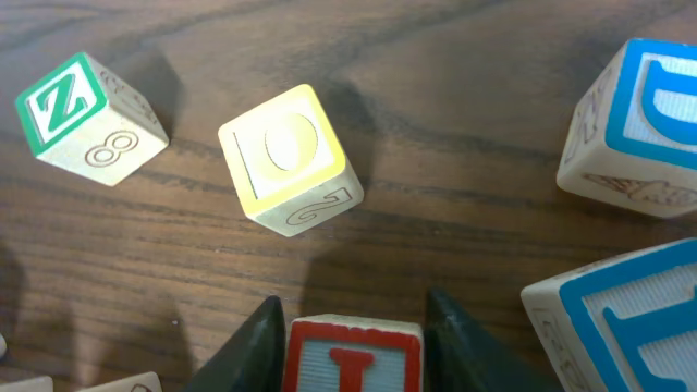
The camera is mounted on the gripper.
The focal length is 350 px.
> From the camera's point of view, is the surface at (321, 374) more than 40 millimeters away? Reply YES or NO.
YES
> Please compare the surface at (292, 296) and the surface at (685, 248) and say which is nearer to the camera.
The surface at (685, 248)
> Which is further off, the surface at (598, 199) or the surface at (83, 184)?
The surface at (83, 184)
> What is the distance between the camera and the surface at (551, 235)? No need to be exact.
102 millimeters
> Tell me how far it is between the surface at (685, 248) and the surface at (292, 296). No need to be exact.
96 millimeters
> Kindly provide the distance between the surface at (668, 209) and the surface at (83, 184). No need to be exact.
197 millimeters
